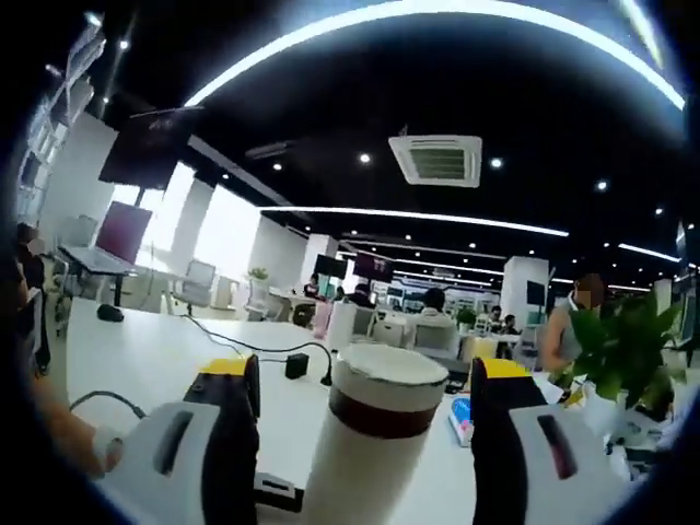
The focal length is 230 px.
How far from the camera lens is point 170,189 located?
310.6 centimetres

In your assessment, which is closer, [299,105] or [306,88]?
[306,88]

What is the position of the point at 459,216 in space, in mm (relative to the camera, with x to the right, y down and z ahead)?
(1886, -764, 4139)

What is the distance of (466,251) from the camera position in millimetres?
5385

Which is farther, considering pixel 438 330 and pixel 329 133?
pixel 329 133

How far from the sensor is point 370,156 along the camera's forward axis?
315.3 centimetres

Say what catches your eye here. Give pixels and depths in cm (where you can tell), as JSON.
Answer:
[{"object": "cup lid", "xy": [388, 383], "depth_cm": 8.3}, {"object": "green plant", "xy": [623, 350]}]

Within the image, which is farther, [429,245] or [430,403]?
[429,245]

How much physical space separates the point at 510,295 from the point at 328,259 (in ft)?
13.693

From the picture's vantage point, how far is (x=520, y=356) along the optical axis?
20.35 inches

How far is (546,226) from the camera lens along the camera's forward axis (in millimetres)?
3479

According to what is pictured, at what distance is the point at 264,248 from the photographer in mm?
5415

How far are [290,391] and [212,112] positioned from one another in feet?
12.250

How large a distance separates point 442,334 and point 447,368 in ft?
4.581

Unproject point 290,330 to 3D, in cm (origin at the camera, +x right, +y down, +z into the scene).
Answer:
(-35.6, 37.4, 106.4)

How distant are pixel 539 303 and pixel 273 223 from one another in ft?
20.550

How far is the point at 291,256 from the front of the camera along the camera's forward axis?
20.390ft

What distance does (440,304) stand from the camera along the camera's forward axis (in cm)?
219.2
